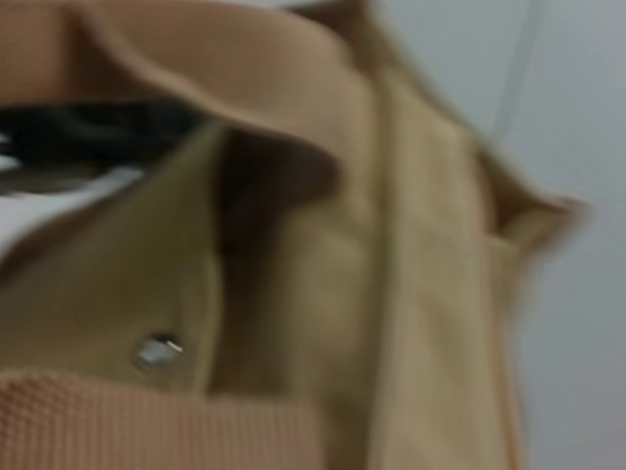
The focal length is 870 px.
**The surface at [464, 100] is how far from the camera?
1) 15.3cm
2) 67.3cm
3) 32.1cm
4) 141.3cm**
2)

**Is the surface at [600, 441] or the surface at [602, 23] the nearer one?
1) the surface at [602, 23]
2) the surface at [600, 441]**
2)

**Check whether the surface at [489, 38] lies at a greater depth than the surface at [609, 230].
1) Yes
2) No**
1)

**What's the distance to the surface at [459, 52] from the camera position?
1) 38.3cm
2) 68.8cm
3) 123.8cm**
2)

